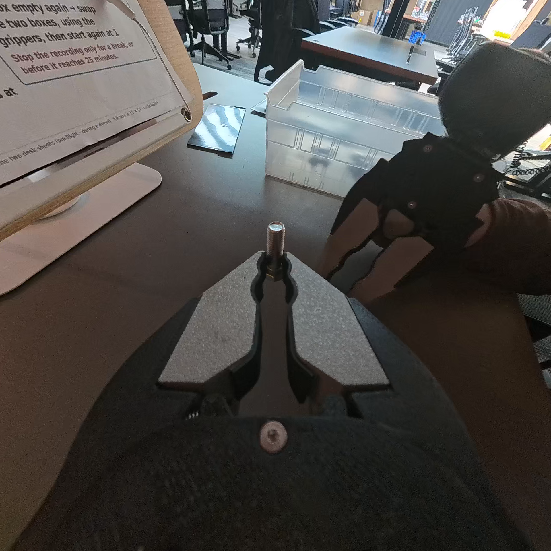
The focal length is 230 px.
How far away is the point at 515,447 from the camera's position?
176mm

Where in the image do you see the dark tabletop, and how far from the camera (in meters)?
[119,283], 0.208 meters

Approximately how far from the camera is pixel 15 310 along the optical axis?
180 mm

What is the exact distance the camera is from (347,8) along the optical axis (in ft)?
15.460

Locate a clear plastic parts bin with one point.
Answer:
(343, 134)

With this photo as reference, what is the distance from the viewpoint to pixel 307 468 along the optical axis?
4.5cm

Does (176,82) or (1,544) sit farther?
(176,82)

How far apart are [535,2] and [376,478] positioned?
7.451 m

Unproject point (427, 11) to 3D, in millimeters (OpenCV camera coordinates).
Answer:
(2656, -4618, 4041)

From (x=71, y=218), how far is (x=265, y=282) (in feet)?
0.693

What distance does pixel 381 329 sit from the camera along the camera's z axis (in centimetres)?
8.1

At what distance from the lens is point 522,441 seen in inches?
7.06

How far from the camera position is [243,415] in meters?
0.162

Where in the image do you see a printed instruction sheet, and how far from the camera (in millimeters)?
(74, 74), 163 millimeters

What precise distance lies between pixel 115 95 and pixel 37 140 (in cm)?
7.6

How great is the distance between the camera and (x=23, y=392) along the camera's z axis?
15.1 cm

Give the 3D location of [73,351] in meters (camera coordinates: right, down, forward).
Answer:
(-0.148, 0.056, 0.170)

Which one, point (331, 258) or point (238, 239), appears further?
point (238, 239)

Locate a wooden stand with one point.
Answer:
[184,59]

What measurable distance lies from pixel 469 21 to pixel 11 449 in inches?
269.43

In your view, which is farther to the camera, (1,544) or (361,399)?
(1,544)
